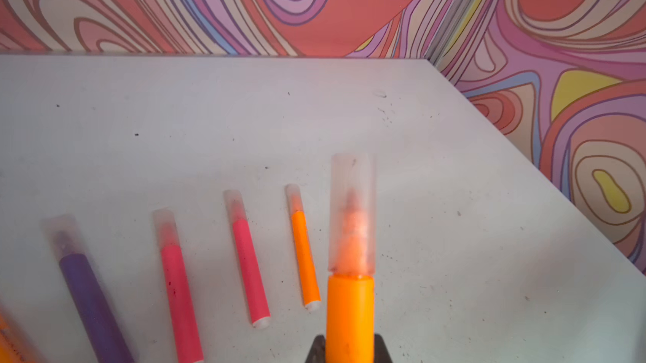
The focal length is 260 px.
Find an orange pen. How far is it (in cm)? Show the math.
Position in the image: (351, 285)
Endpoints: (327, 296), (373, 297)
Apparent size = sqrt((373 - 327)**2 + (297 - 296)**2) = 46 px
Real size ~ 1.4 cm
Depth = focal length * real size / apparent size = 260 * 1.4 / 46 = 7.9 cm
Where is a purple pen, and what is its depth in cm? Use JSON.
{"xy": [115, 360], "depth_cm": 17.3}
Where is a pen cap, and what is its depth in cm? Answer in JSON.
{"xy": [59, 227], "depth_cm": 21.1}
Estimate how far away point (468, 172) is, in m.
0.462
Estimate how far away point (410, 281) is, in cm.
29.9
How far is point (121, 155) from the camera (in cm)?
26.4
